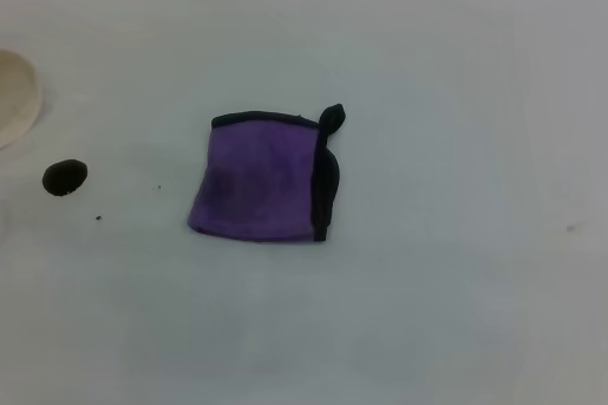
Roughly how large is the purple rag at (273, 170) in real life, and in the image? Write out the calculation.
Physical span ≈ 10.8 cm
Edges: (208, 164), (337, 177)
Span in the image = √((337 - 208)² + (177 - 164)²) = 130 px
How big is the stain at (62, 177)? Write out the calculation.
Physical span ≈ 3.6 cm
Edges: (43, 177), (85, 177)
Span in the image = 85 - 43 = 42 px
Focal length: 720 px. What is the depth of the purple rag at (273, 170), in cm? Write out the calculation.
Distance from the camera = focal length × physical span / span in the image = 720 × 10.8 / 130 = 59.8 cm
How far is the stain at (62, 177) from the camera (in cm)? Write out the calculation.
Distance from the camera = focal length × physical span / span in the image = 720 × 3.6 / 42 = 61.7 cm
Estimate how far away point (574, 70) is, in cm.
61.4
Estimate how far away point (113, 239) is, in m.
0.575
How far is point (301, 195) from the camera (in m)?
0.580
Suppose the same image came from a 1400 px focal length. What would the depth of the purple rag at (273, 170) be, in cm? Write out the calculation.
Distance from the camera = focal length × physical span / span in the image = 1400 × 10.8 / 130 = 116.3 cm
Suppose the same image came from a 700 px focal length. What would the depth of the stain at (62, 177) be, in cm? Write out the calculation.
Distance from the camera = focal length × physical span / span in the image = 700 × 3.6 / 42 = 60.0 cm
